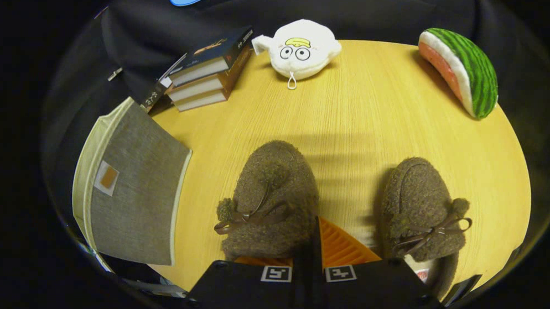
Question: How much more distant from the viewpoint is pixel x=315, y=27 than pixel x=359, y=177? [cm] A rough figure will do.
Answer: Approx. 8 cm.

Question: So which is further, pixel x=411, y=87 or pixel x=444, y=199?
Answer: Pixel x=411, y=87.

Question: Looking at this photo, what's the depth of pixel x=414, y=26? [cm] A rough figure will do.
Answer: Approx. 34 cm.

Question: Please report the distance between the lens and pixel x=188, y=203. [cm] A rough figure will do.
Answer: Approx. 28 cm.

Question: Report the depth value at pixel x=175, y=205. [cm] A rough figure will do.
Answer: Approx. 28 cm.

